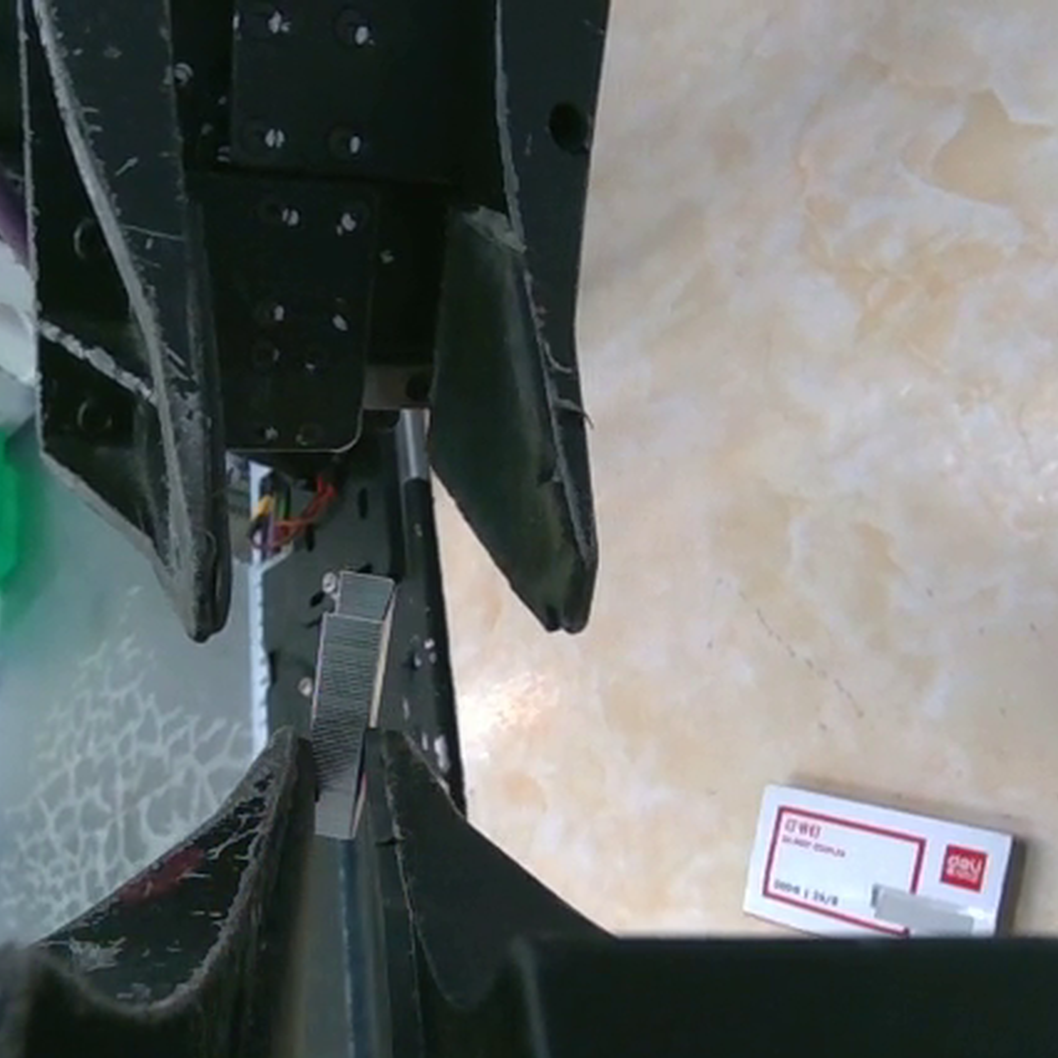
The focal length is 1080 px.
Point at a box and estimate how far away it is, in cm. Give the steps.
Position in the image: (872, 870)
Opposite edges: (752, 849), (1007, 904)
Size in pixels = √((1007 − 752)² + (904 − 849)²) = 261 px
Real size ≈ 6.7 cm
Depth = focal length × real size ÷ size in pixels = 1080 × 6.7 ÷ 261 = 27.7 cm
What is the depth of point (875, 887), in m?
0.285
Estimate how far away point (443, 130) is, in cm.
18.8
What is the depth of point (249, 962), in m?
0.078
